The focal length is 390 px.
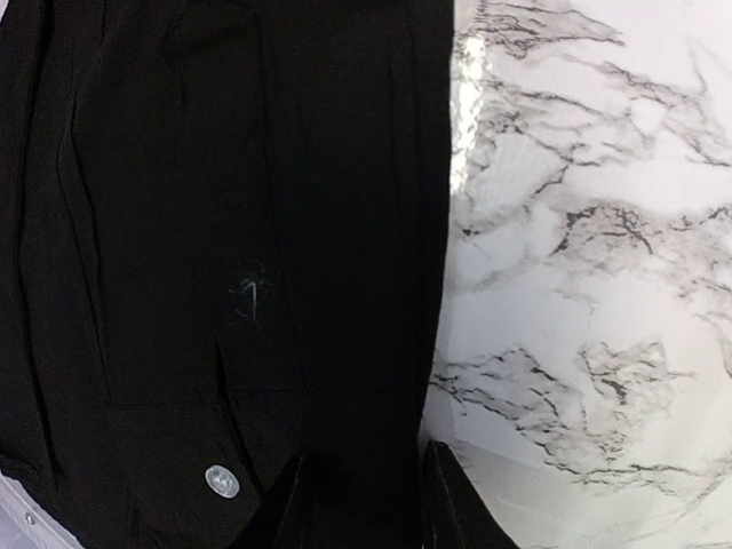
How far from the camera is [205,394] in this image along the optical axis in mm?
103

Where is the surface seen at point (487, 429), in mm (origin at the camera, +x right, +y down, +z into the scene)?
(33, 40, 91)

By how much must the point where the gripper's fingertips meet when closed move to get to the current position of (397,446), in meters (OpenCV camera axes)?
(0.009, -0.008, -0.002)

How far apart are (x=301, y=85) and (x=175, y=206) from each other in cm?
4.8

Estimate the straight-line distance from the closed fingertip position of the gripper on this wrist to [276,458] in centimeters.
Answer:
2.4

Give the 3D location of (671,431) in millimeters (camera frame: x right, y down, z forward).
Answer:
(85, 43, 76)

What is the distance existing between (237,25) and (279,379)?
0.097m

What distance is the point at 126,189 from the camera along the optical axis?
0.352ft

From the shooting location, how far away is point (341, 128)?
88mm

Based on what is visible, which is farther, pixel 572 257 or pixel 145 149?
pixel 145 149

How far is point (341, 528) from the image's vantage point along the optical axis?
96 millimetres

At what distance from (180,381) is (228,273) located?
3.8 centimetres

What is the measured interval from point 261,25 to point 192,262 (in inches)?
2.67

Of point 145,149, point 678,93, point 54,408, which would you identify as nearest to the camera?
point 678,93

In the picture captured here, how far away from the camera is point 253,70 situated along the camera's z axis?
9.3cm

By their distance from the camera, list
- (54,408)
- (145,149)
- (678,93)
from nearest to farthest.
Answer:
(678,93) → (145,149) → (54,408)

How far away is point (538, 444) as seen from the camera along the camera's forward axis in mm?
87

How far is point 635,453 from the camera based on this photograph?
0.261 feet

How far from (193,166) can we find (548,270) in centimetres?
9.5

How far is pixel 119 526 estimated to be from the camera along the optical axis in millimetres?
129

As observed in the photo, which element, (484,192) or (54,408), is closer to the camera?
(484,192)

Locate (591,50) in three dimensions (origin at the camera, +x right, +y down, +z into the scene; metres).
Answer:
(0.059, -0.055, 0.076)

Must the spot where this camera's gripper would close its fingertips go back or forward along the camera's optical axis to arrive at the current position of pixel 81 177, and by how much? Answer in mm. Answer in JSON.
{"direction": "forward", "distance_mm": 20}

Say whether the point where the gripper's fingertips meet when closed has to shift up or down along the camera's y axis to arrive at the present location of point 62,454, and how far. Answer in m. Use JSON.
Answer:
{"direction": "down", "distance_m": 0.034}

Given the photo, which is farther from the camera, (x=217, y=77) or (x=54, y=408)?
(x=54, y=408)

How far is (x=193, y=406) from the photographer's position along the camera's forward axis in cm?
10.5
